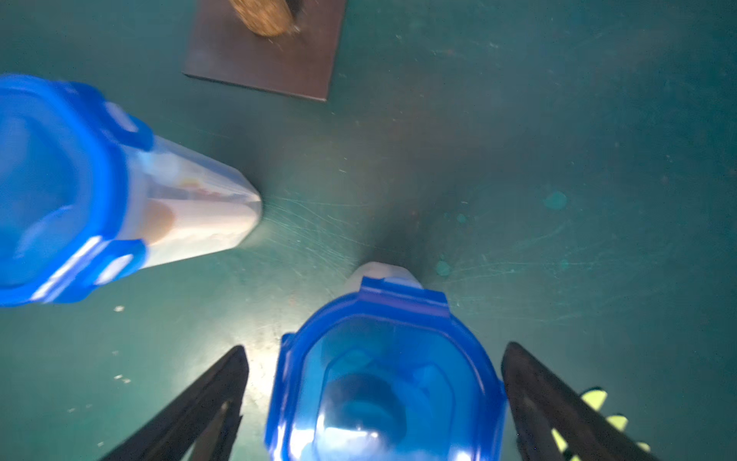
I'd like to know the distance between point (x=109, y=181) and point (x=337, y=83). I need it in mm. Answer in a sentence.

From point (x=109, y=181) to point (x=337, y=83) it is 195 millimeters.

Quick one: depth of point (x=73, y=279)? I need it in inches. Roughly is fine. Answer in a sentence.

Point (x=73, y=279) appears at a camera distance of 4 inches.

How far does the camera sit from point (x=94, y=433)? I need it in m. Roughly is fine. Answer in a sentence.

Relative to the camera, point (x=94, y=433) sits at a depth of 0.24 meters.

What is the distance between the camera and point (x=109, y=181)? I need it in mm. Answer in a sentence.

Point (x=109, y=181) is at a depth of 102 millimeters.

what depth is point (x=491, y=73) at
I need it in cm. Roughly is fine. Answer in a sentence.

The distance between the lens and point (x=491, y=73) is 25 centimeters.

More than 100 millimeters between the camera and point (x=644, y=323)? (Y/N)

Y.

